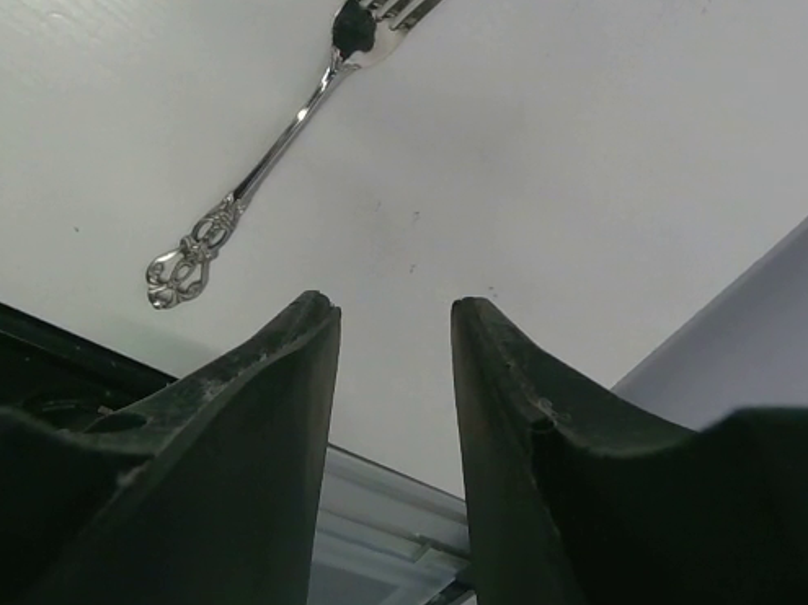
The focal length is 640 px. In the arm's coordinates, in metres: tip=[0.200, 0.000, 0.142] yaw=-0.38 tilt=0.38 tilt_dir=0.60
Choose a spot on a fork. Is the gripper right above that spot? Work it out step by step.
Fork: at (377, 17)
Where the gripper would land: (326, 98)
Error right in the picture ≈ 0.021 m
Error up in the picture ≈ 0.031 m
Picture right, in the arm's axes = (cos(yaw), sin(yaw)) = (cos(-0.38), sin(-0.38)) = (0.929, -0.371)
Picture up, in the arm's axes = (-sin(yaw), cos(yaw)) = (0.371, 0.929)
Move = error right × picture right + error up × picture up = 0.021 × (0.929, -0.371) + 0.031 × (0.371, 0.929) = (0.031, 0.021) m
Goal = tip + move = (0.200, 0.000) + (0.031, 0.021) = (0.231, 0.021) m
Distance to move = √(0.031² + 0.021²) = 0.037 m
Lined up (within 0.02 m)? 0.037 ≥ 0.02, so no
